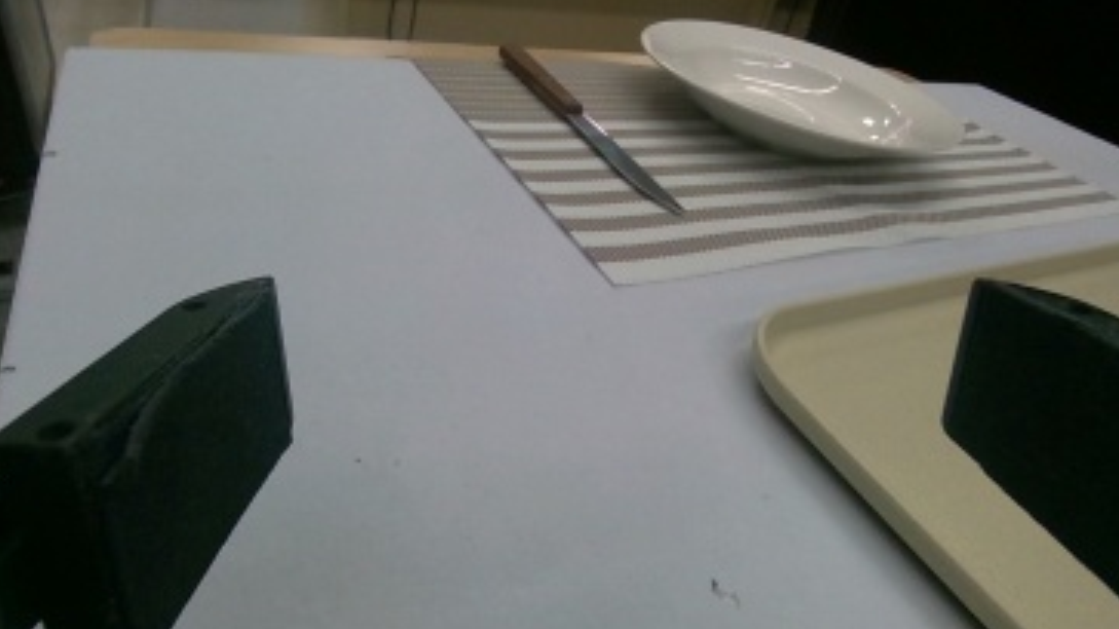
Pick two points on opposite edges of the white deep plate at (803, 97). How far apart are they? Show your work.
Real size ≈ 19.0 cm
Edges: (642, 46), (946, 147)
Size in pixels = √((946 − 642)² + (147 − 46)²) = 320 px
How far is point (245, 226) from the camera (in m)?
0.248
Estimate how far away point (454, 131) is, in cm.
34.6
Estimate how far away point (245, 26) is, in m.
2.380
